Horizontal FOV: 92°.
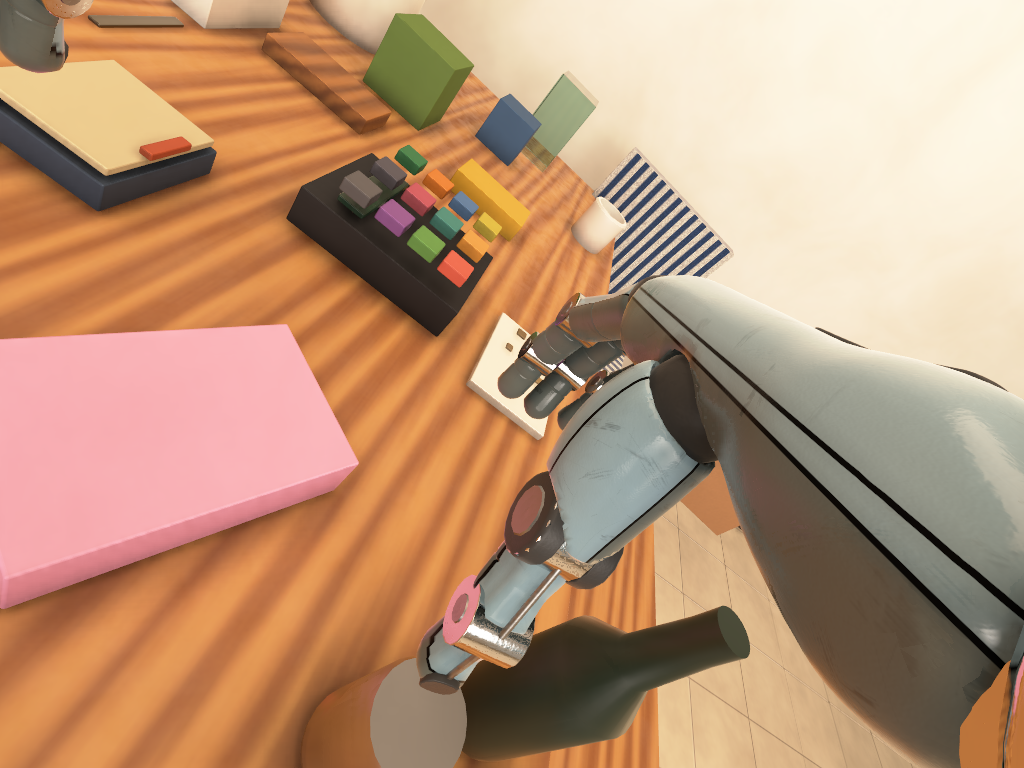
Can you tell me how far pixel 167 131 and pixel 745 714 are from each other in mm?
2280

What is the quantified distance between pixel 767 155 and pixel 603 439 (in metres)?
1.869

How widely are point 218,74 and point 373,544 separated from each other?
647 mm

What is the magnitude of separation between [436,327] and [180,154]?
304mm

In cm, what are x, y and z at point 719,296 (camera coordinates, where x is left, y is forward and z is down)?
(-4.8, 11.5, -2.0)

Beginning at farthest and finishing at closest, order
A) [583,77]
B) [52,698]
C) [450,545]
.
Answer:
[583,77] > [450,545] > [52,698]

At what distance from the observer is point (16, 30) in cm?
14.0

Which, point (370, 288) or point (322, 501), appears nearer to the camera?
point (322, 501)

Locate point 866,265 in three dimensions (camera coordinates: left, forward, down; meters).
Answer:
(-1.250, 1.739, -0.418)

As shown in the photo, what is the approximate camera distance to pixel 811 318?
74.33 inches

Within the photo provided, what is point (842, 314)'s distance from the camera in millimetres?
1855

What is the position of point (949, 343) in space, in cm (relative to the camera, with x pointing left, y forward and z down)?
(-162.7, 183.4, -15.1)

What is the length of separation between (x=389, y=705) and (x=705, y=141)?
5.947 feet

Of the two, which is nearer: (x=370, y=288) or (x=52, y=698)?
(x=52, y=698)

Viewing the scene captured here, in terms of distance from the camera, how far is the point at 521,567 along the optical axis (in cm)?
12.4

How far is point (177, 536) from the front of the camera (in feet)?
1.006

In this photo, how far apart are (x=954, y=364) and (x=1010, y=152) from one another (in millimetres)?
761

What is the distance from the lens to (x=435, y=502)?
47.7 centimetres

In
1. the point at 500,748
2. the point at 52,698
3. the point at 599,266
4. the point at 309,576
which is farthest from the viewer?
the point at 599,266

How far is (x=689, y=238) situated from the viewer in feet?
4.836

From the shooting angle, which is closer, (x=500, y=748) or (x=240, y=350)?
(x=500, y=748)

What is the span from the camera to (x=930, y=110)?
57.41 inches

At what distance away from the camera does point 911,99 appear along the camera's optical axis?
1453mm
